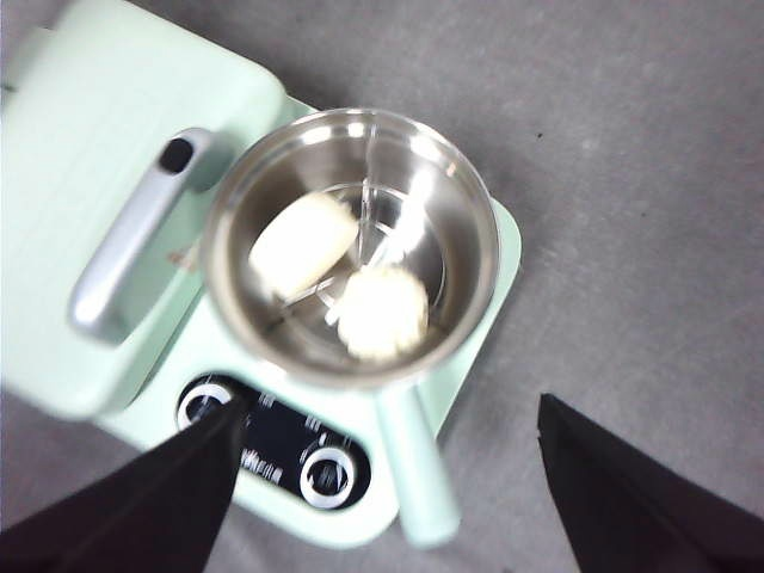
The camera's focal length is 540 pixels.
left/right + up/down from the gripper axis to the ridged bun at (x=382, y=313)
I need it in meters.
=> You'd move 0.006m left and 0.049m down.
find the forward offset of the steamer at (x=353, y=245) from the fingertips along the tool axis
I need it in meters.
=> 0.197m more.
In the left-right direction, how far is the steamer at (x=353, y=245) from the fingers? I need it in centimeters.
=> It's 2.3cm left.
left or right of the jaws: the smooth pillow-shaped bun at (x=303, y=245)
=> Left!
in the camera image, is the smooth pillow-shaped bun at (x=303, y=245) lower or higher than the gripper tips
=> The smooth pillow-shaped bun at (x=303, y=245) is higher in the camera image.
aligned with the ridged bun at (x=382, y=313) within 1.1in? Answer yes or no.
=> no
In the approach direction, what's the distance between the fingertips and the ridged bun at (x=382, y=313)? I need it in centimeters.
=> I'd say 16.5cm.
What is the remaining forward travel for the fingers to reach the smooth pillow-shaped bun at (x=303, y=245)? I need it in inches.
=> 6.9in or so.
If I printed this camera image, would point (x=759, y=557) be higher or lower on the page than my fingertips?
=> Point (x=759, y=557) is lower in the camera image.
